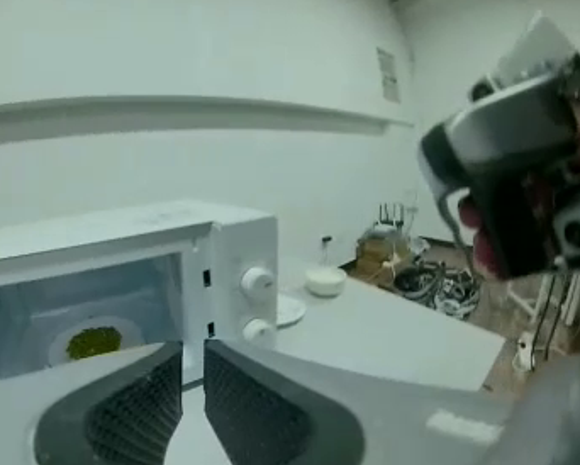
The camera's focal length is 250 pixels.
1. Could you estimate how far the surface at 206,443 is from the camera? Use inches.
10.2
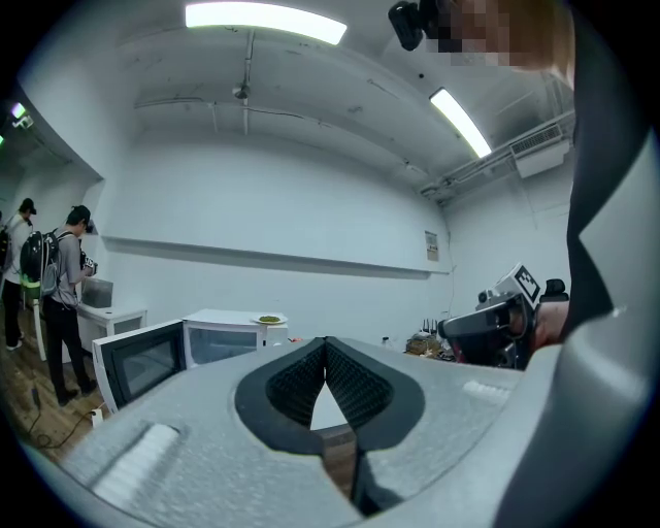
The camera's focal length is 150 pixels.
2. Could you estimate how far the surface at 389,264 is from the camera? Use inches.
84.4
